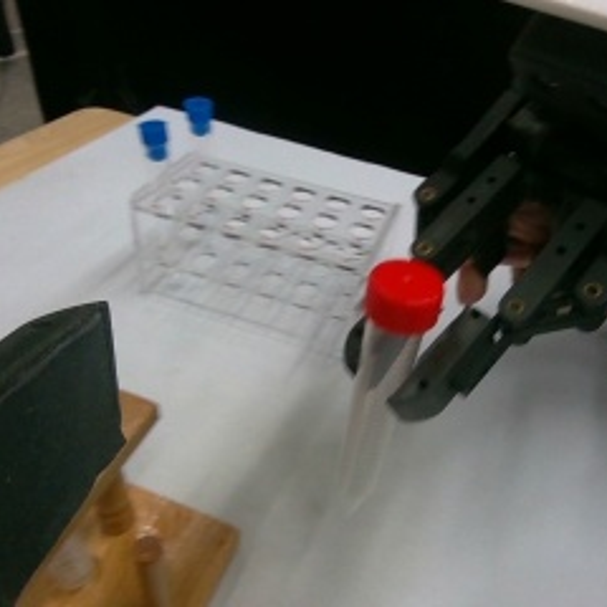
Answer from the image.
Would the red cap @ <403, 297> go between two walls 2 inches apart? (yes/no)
Yes

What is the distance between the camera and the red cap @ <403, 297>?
0.14 metres

